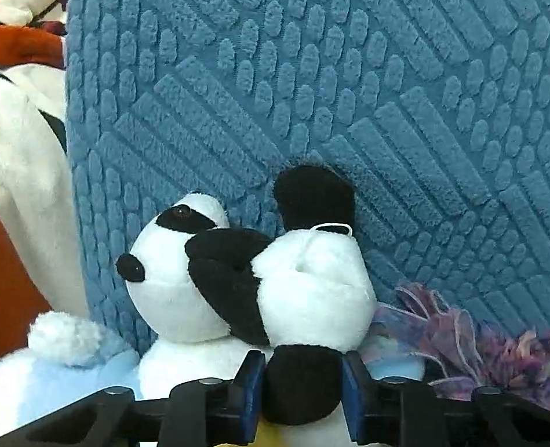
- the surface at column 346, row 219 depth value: 16.5 centimetres
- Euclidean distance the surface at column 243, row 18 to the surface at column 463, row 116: 8.4 centimetres
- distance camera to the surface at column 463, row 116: 14.4 centimetres
